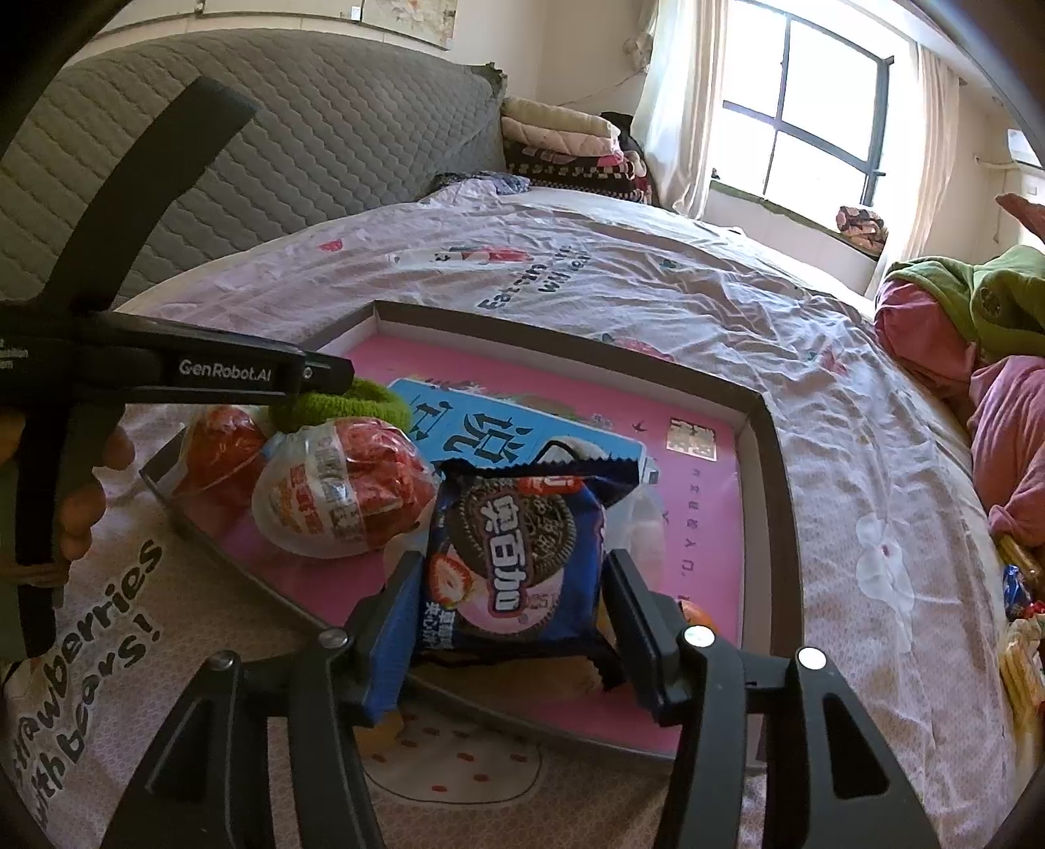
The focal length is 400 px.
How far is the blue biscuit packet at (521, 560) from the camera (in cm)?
11.4
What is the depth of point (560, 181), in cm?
145.0
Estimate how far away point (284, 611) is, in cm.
11.4
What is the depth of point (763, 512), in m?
0.178
